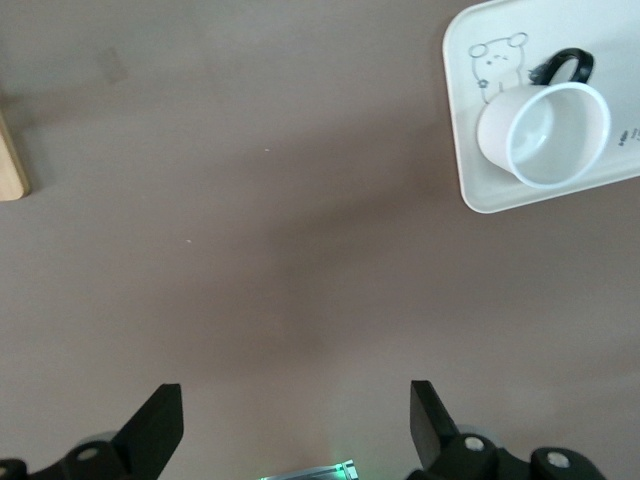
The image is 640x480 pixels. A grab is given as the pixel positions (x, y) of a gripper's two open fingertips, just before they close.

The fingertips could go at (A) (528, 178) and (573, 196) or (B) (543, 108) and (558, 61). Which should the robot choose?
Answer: B

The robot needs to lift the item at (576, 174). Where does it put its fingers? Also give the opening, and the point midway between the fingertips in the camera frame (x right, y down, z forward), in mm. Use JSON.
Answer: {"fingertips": [[547, 107], [553, 66]], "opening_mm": 36, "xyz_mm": [215, -148, 362]}

